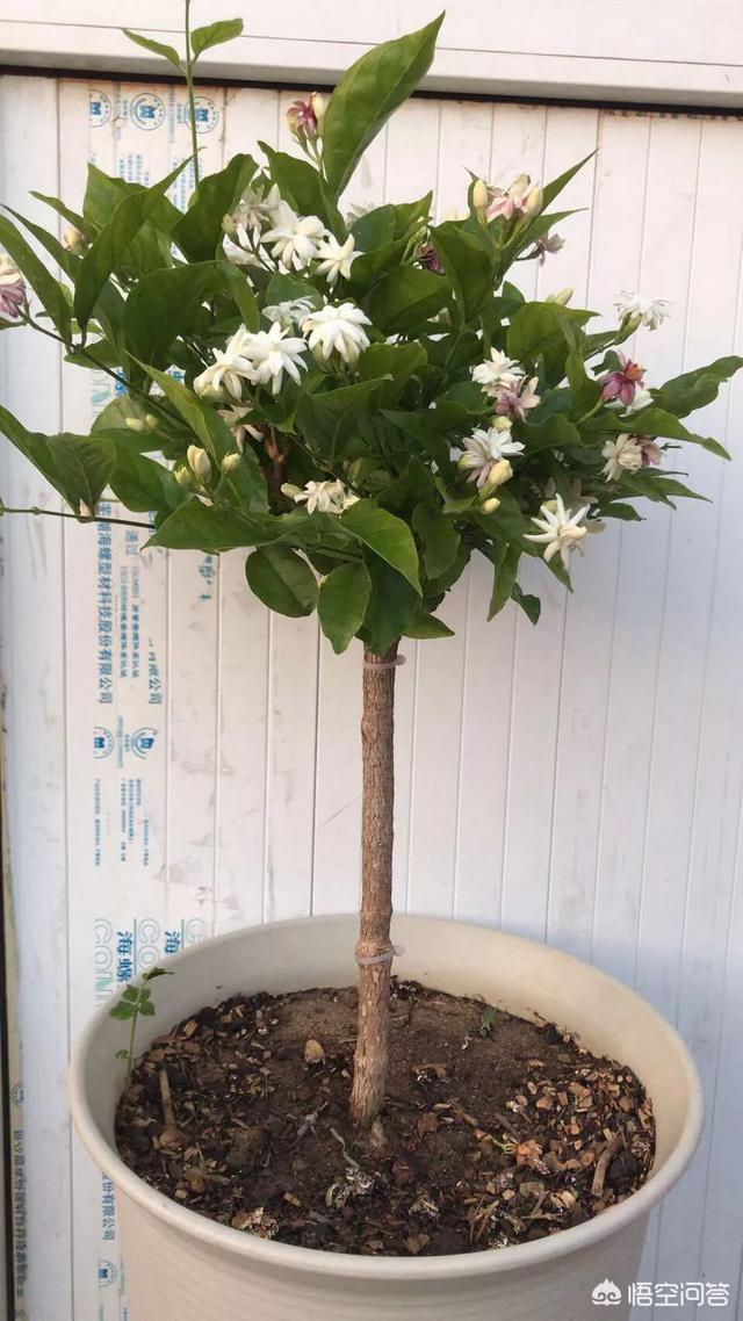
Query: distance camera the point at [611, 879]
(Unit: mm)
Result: It's about 1069mm away.
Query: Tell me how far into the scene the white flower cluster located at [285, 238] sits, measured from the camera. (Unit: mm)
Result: 700mm or so.
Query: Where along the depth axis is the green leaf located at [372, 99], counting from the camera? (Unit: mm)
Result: I'd say 679mm.
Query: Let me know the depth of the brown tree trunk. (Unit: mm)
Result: The depth is 843mm.
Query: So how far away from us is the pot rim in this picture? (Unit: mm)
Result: 697mm from the camera.
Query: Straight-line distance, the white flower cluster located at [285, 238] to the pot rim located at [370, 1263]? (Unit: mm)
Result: Roughly 465mm.
